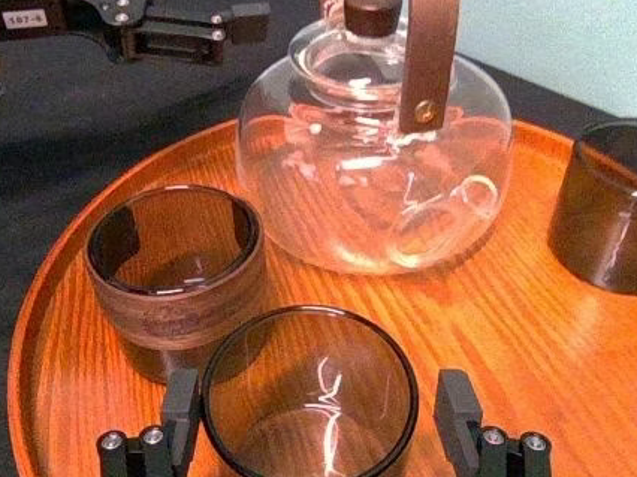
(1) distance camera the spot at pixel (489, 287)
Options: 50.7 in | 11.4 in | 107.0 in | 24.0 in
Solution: 11.4 in
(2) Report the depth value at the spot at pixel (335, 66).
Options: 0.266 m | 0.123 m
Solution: 0.266 m
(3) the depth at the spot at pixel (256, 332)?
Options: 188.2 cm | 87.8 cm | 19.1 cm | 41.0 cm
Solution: 19.1 cm
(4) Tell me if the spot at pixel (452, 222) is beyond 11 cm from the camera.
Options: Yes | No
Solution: Yes
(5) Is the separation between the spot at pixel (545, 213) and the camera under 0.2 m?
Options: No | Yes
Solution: No
